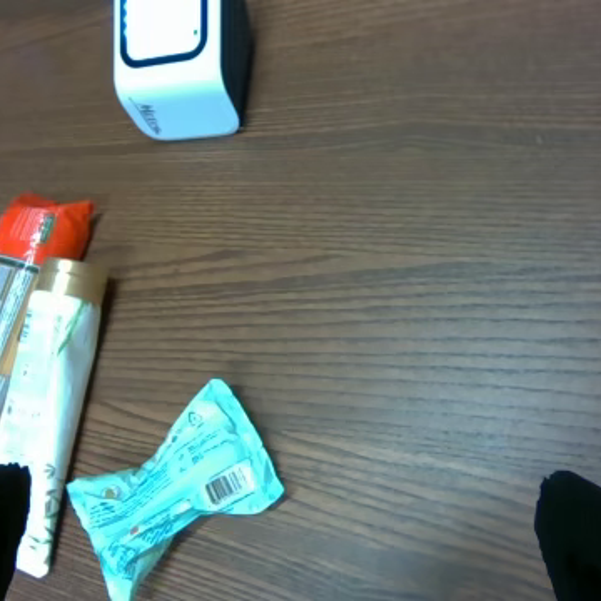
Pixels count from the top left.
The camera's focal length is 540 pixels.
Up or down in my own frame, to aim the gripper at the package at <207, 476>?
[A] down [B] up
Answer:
A
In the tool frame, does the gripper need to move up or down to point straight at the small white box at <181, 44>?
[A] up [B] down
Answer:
A
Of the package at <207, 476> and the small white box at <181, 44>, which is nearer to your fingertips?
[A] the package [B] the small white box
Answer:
A
